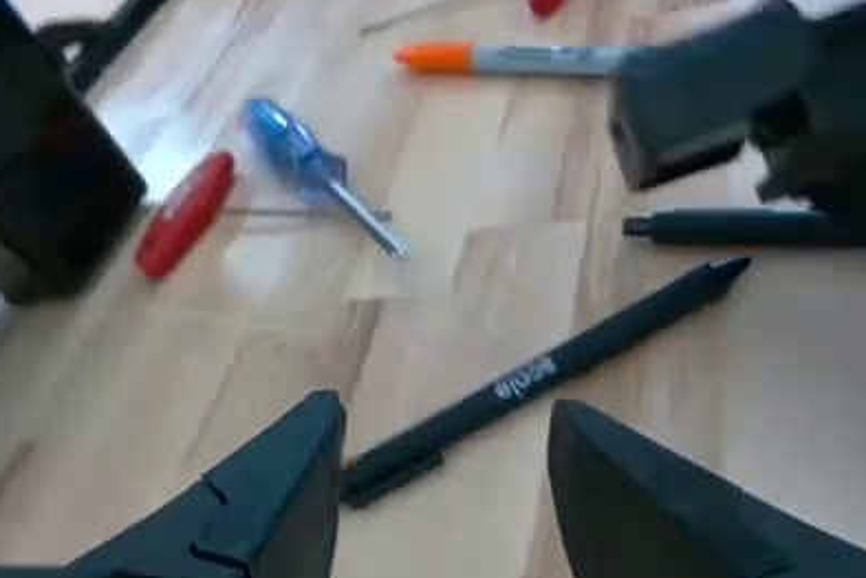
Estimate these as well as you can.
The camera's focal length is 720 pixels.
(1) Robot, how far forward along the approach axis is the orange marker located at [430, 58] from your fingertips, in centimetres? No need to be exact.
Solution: 27
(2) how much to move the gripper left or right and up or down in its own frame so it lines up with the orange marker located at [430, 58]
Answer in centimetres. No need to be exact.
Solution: right: 1, then up: 5
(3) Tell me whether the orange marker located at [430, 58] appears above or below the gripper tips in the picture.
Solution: above
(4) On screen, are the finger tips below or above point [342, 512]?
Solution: above
